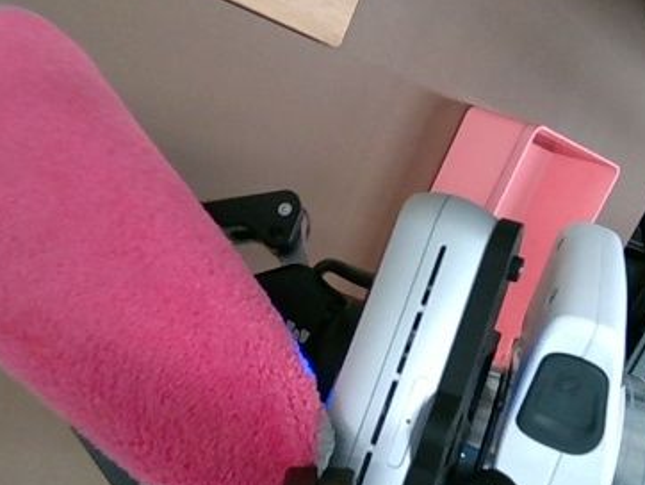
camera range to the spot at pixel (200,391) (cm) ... 17.3
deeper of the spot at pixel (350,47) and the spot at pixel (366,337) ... spot at pixel (350,47)
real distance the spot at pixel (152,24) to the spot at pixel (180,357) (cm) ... 41.0
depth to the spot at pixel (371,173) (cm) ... 75.1
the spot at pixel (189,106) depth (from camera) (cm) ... 57.7
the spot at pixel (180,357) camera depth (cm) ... 17.6
